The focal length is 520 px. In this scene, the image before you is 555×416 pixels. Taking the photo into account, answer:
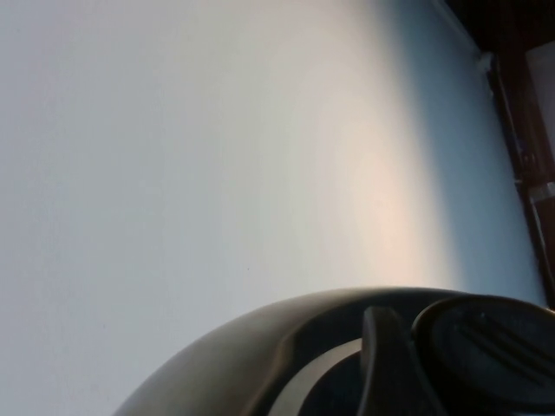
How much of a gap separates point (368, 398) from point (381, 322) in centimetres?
2.7

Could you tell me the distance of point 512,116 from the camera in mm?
1372

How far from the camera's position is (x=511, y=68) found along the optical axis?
4.479 feet

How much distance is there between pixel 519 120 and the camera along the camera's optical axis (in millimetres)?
1365

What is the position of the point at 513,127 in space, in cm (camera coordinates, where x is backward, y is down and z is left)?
(-137.1, -22.7, -62.1)

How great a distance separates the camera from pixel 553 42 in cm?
136.0

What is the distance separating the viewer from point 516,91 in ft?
4.476

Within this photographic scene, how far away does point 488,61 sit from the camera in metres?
1.381

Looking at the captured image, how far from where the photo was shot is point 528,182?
136.1 centimetres

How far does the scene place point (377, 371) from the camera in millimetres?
84

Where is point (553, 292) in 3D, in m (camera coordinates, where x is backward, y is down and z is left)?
(-1.349, 0.198, -0.713)

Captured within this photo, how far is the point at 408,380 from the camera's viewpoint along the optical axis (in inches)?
3.21

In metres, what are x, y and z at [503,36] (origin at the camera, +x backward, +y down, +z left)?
(-1.371, -0.464, -0.595)
